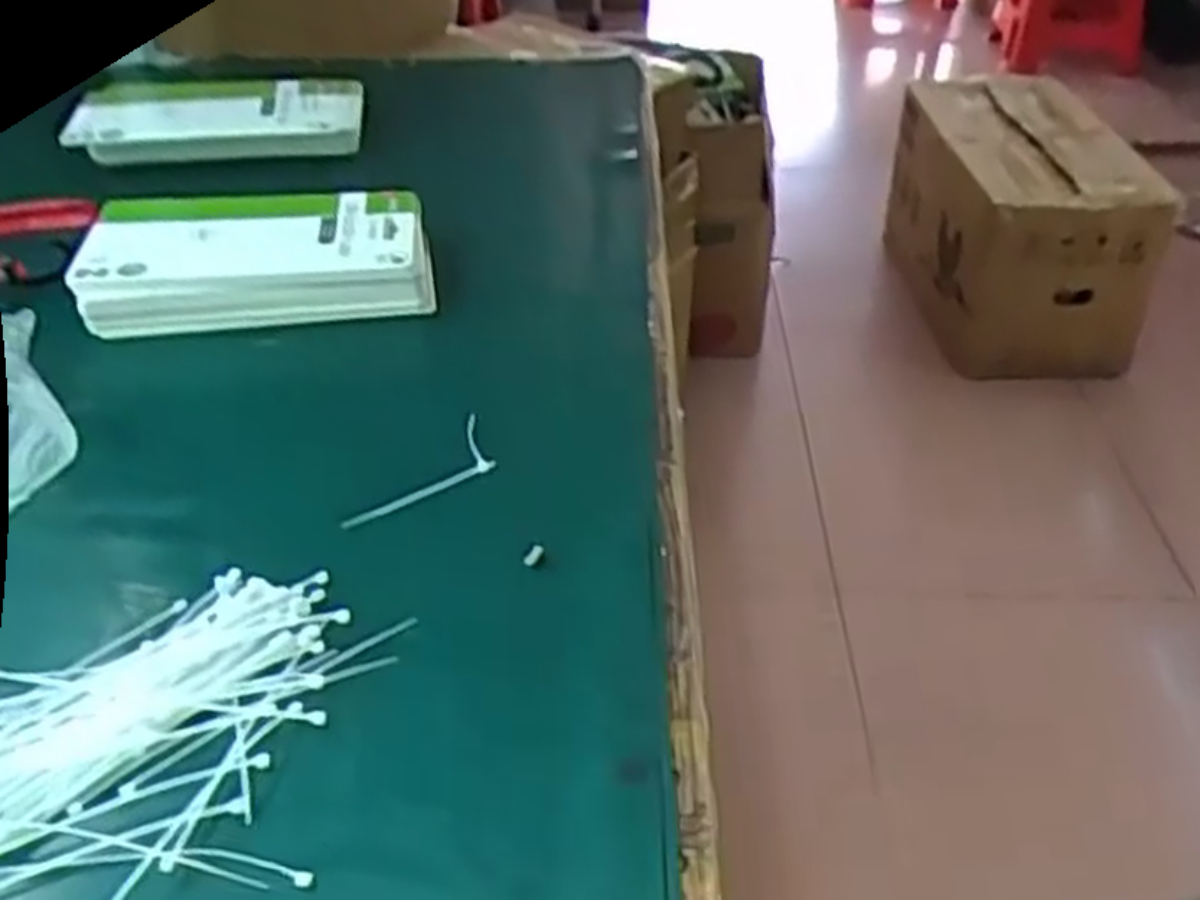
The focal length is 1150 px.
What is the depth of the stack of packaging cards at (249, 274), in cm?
65.1
